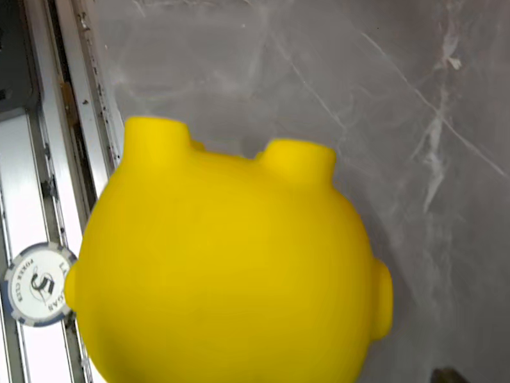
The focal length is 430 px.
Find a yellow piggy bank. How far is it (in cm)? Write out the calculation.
Pixel: (229, 290)
Edge pixels: (85, 229), (364, 358)
Size in pixels = sqrt((364 - 85)^2 + (358 - 229)^2) = 307 px
True size: about 9.9 cm
Distance from the camera = focal length * true size / size in pixels = 430 * 9.9 / 307 = 13.9 cm
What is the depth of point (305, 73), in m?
0.254
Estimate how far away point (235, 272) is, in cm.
12.7
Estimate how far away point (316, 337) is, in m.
0.128
